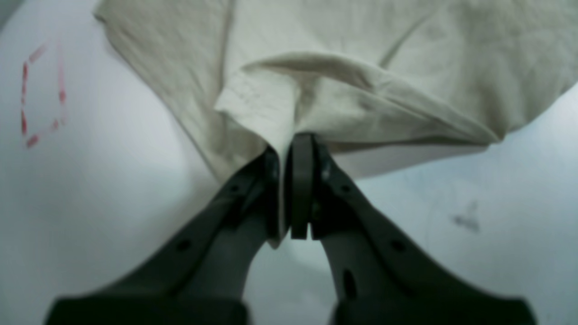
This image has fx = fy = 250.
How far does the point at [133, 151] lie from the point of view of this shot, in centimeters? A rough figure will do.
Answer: Its depth is about 24 cm.
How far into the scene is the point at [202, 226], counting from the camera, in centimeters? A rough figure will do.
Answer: Approximately 7 cm.
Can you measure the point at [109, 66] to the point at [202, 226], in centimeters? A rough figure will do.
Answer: Best guess: 31 cm.
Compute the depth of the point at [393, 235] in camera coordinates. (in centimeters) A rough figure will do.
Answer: It's 7 cm away.
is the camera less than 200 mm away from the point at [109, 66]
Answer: No
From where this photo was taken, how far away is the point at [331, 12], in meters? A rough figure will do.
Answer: It's roughly 0.18 m from the lens.
